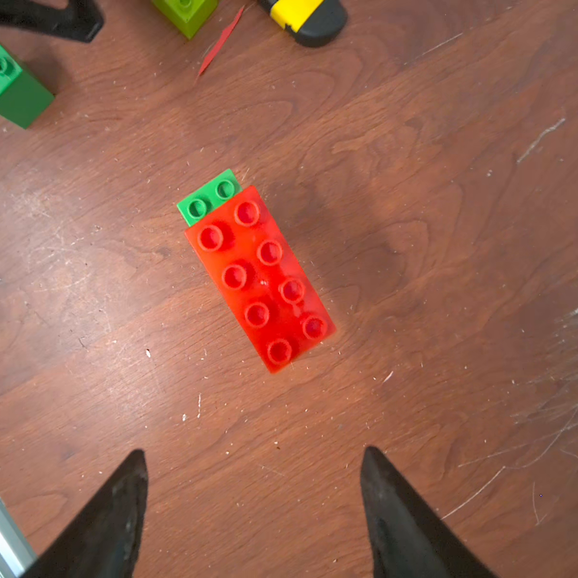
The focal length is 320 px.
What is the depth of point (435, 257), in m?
0.270
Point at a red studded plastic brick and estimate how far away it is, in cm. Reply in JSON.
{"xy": [239, 243], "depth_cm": 12.2}
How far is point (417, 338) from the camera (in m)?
0.277
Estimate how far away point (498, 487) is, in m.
0.301
